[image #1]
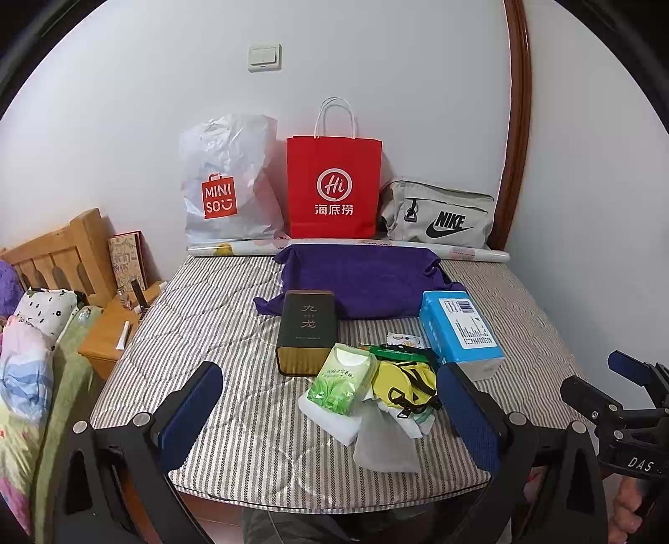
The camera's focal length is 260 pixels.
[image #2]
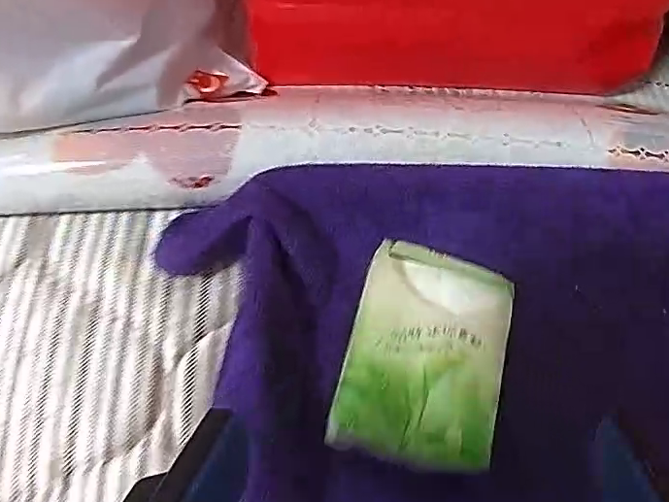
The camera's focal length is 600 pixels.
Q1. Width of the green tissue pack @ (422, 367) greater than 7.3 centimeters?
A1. nope

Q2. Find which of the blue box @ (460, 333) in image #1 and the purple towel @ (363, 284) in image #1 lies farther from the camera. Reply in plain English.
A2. My answer is the purple towel.

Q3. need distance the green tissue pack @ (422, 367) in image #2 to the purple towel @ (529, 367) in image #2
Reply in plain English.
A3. It's about 5.6 centimeters.

